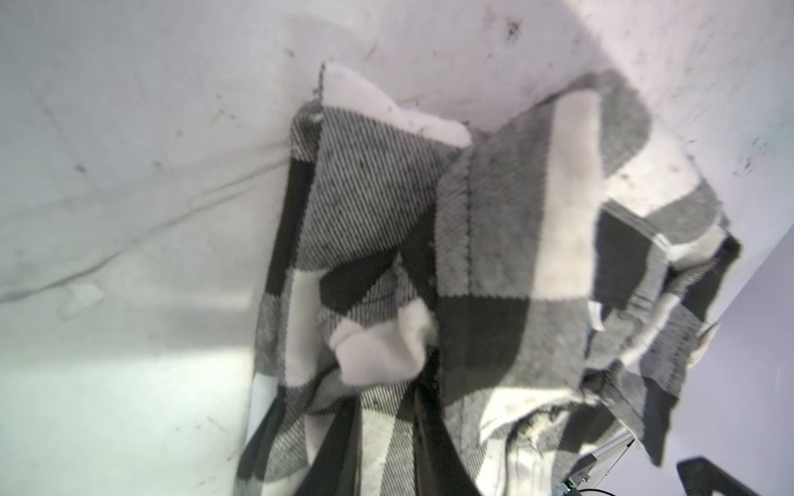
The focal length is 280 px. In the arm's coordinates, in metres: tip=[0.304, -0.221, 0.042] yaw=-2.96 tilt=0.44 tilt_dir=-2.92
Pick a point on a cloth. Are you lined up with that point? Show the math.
Cloth: pixel (530, 252)
Where the gripper would land: (390, 405)
Gap right in the image ≈ 0.022 m
Gap up in the image ≈ 0.060 m
Image right, in the arm's axes = (cos(yaw), sin(yaw)) = (cos(-2.96), sin(-2.96)) = (-0.984, -0.181)
Image up, in the arm's axes = (-sin(yaw), cos(yaw)) = (0.181, -0.984)
Move = gap right × image right + gap up × image up = 0.022 × (-0.984, -0.181) + 0.060 × (0.181, -0.984) = (-0.011, -0.063) m
New position = tip + move = (0.304, -0.221) + (-0.011, -0.063) = (0.293, -0.284) m
Distance to move = √((-0.011)² + (-0.063)²) = 0.064 m
Lined up (within 0.02 m)? 0.064 ≥ 0.02, so no
